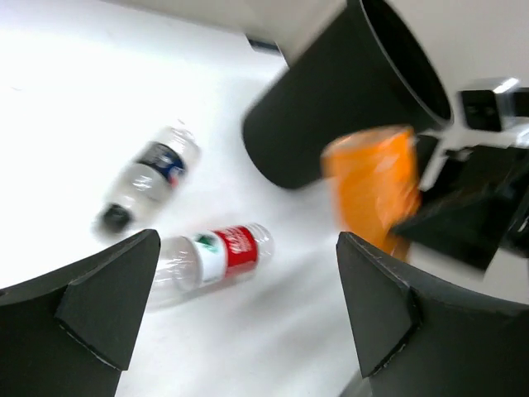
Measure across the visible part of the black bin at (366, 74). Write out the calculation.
Actual size ≈ 32.5 cm
Endpoints: (243, 126), (424, 53)
Size in the image = √((424 - 243)² + (126 - 53)²) = 195 px
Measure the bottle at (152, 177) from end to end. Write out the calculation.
Actual size ≈ 15.9 cm
Endpoints: (107, 229), (191, 134)
Size in the image = √((191 - 107)² + (229 - 134)²) = 127 px
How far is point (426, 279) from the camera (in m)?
0.089
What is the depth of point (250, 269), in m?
0.418
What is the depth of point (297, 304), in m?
0.503
